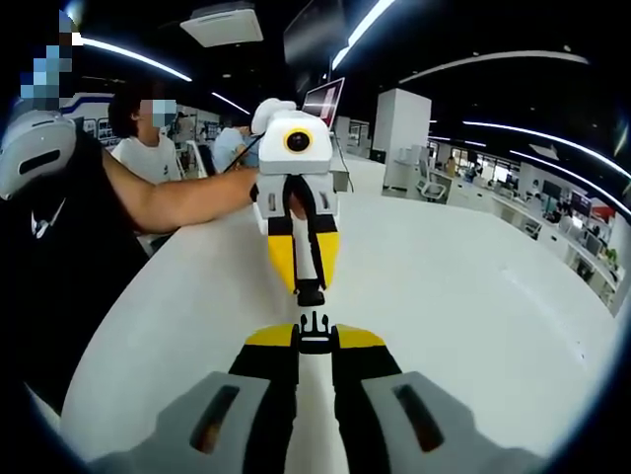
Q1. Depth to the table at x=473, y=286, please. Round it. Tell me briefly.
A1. 23 cm, roughly.

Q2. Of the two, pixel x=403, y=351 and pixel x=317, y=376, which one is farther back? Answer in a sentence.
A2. Pixel x=403, y=351 is the farther one.

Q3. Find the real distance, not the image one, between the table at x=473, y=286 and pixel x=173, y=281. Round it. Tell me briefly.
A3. ~40 cm

